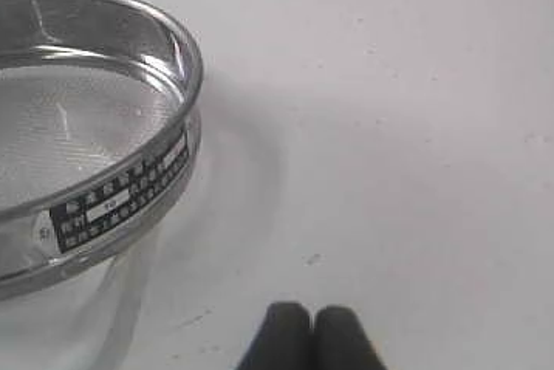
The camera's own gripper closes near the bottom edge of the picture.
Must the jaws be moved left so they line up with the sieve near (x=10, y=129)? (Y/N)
Y.
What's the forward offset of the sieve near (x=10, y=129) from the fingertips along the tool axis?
About 29.0 cm.
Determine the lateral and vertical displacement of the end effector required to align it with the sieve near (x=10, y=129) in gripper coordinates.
15.7 cm to the left, then 5.7 cm down.
